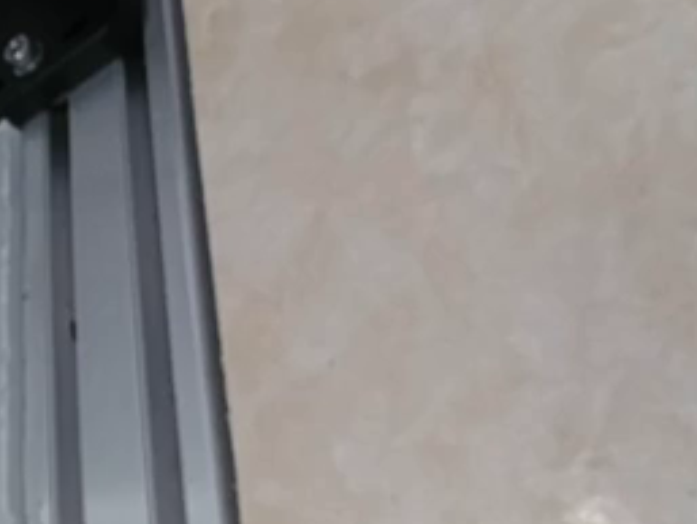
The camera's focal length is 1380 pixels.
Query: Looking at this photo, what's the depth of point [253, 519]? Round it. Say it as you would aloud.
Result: twenty-eight centimetres
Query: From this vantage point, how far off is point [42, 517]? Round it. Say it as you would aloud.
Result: thirty-two centimetres
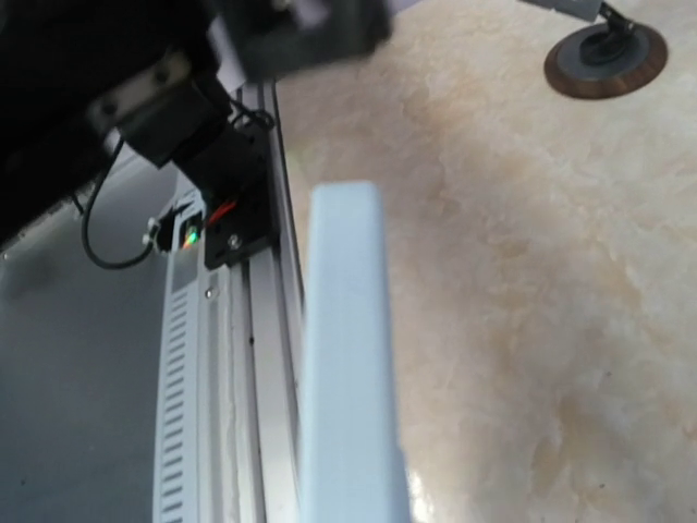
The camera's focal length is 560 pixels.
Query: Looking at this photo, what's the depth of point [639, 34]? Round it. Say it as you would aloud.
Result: thirty-seven centimetres
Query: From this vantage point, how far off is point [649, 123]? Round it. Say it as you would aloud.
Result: thirty-three centimetres
